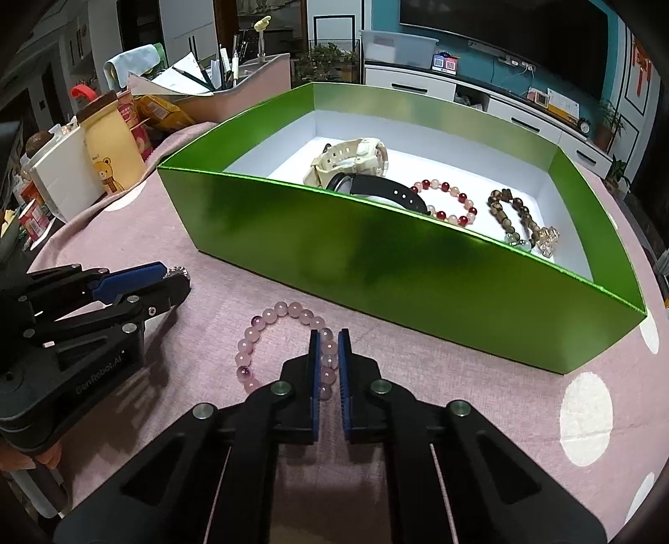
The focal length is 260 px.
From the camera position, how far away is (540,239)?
15.4cm

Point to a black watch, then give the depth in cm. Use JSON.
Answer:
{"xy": [376, 191], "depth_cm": 18.5}

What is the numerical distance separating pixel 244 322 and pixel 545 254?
23.0cm

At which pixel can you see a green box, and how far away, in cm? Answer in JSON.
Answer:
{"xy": [376, 247], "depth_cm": 9.5}

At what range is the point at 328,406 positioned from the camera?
0.11 meters

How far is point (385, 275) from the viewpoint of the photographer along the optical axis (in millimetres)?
106

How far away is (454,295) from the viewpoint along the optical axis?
0.10 metres

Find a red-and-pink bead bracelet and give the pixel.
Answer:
[450,201]

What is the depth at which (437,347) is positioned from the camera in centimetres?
12.5

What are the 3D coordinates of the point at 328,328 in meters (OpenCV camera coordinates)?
(-0.002, 0.030, 0.134)

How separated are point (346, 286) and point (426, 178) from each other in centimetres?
15.9

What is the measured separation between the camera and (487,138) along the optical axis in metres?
0.20

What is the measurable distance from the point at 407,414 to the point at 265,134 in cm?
22.4

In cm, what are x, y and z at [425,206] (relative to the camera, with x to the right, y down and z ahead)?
(6.5, -4.5, 16.6)

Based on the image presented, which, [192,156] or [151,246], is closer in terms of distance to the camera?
[192,156]

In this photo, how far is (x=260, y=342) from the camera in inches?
5.11

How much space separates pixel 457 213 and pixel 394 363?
0.451 feet

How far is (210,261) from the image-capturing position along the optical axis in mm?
165

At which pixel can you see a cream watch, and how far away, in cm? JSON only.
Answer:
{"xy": [351, 161], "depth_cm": 18.2}

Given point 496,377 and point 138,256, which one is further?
point 138,256

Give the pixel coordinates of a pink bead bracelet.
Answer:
(255, 331)

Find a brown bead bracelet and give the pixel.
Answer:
[519,218]

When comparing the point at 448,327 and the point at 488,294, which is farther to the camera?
the point at 448,327
